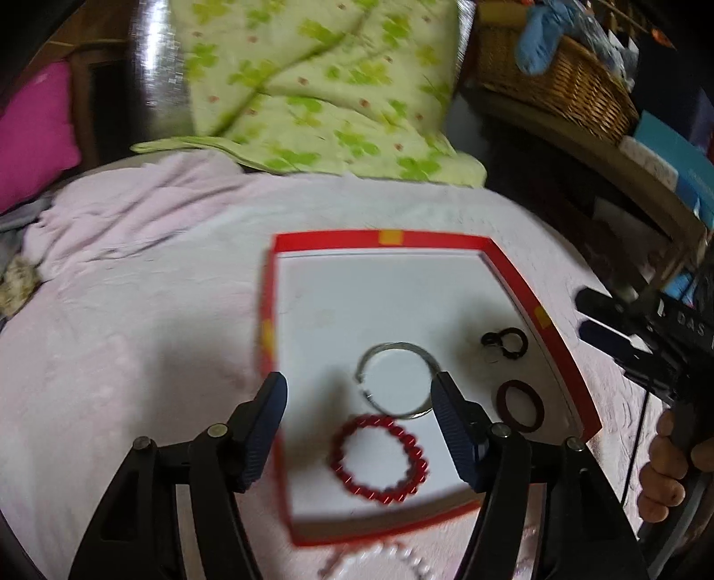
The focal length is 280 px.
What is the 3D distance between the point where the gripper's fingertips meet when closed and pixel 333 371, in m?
0.073

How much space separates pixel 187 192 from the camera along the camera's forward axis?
31.7 cm

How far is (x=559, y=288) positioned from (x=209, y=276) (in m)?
0.469

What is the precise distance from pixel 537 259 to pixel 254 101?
72.2 cm

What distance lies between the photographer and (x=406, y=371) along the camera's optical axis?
0.206m

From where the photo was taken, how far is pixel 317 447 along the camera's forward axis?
0.524 feet

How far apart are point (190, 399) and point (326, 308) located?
13.9cm

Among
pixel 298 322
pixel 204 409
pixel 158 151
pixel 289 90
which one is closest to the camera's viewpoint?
pixel 204 409

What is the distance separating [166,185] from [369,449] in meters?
0.422

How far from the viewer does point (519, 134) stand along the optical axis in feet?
2.449

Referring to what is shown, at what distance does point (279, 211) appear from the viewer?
36.5 cm

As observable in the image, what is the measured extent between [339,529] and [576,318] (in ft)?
1.247

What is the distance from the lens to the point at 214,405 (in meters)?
0.174

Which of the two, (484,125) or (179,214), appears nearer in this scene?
(179,214)

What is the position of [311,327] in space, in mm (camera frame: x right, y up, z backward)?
(-37, -18, -224)

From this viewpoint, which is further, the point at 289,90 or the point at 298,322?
the point at 289,90

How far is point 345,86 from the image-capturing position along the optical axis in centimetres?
51.3

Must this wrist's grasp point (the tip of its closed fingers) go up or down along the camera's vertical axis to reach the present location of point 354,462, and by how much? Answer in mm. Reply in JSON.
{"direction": "down", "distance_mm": 65}

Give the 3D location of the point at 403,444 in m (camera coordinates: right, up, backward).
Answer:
(0.031, -0.092, -0.165)

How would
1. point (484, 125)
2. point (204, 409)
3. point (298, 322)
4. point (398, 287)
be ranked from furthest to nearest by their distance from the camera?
point (484, 125) > point (398, 287) > point (298, 322) > point (204, 409)

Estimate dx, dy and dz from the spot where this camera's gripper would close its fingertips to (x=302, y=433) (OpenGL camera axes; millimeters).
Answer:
(-35, -49, -34)

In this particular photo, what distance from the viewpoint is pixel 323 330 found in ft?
0.732

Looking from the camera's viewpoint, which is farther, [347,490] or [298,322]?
[298,322]

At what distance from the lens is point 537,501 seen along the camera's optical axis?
13.5 centimetres

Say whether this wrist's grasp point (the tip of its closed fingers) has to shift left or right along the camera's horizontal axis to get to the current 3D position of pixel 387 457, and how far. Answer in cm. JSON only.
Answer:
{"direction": "right", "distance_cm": 2.1}

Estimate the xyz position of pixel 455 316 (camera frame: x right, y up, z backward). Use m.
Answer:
(0.095, -0.010, -0.252)

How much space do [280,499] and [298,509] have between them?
0.024m
